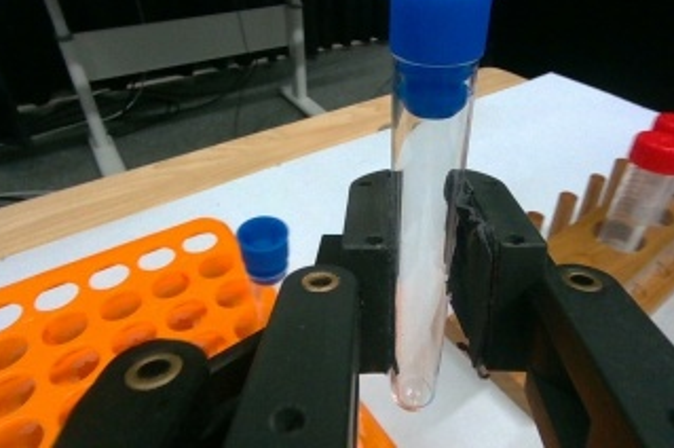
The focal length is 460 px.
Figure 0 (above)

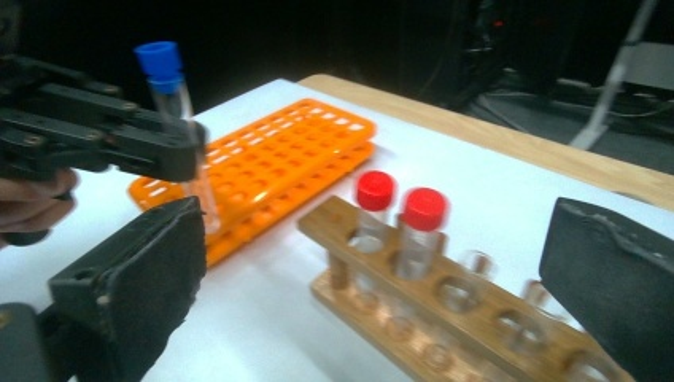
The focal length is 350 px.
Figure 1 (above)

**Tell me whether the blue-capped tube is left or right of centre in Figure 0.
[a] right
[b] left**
a

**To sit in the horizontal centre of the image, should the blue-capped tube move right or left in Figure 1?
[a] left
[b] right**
b

